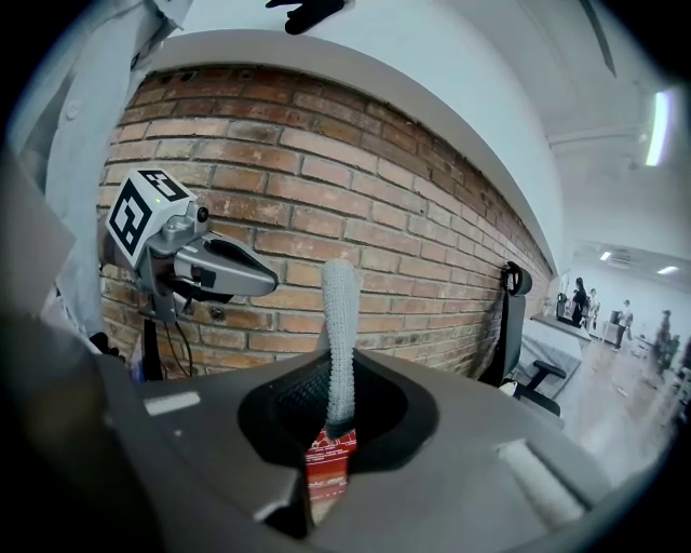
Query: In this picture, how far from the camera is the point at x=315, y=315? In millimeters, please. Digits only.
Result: 389
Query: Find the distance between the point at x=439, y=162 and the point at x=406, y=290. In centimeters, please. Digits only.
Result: 44.5
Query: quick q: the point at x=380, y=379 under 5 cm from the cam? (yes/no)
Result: no
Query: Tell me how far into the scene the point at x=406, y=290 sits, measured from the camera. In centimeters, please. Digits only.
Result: 47.3
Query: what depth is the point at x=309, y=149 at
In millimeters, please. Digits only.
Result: 315
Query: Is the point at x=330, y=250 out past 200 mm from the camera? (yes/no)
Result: yes
